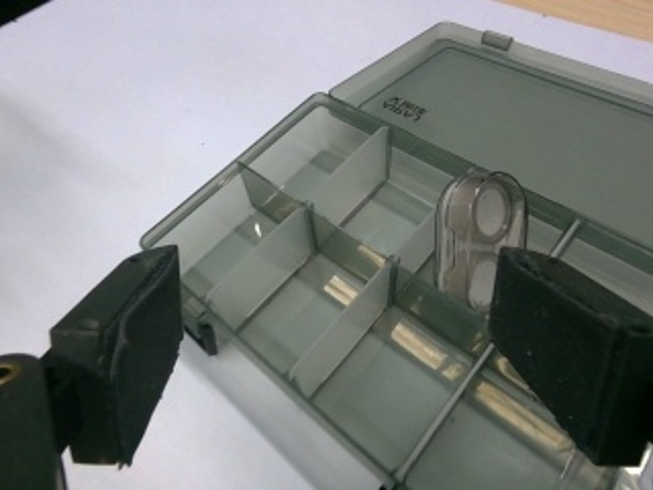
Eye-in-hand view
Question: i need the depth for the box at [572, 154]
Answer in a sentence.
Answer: The depth is 25.5 cm.

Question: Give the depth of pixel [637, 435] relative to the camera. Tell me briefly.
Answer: 6.4 cm from the camera.

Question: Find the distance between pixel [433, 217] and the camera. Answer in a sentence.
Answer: Its depth is about 19.9 cm.

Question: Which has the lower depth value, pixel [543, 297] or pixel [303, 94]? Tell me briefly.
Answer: Looks like pixel [543, 297].

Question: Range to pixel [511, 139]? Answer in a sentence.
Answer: Pixel [511, 139] sits about 26.4 cm away.

